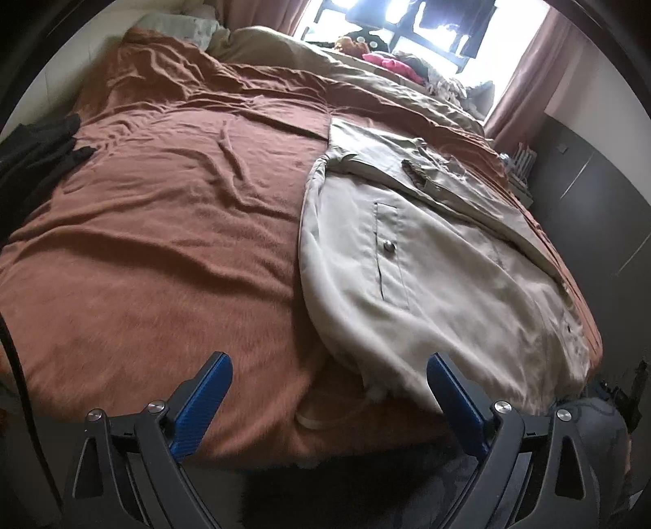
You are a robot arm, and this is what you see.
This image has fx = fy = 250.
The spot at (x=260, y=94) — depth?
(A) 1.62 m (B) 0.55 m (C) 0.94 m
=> (B)
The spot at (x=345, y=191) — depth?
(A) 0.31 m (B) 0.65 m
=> (A)
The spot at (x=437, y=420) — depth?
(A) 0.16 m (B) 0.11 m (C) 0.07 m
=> (A)
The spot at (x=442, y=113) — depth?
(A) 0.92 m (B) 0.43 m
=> (A)
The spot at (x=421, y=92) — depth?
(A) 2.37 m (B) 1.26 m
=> (B)
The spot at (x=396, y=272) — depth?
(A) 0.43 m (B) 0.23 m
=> (B)
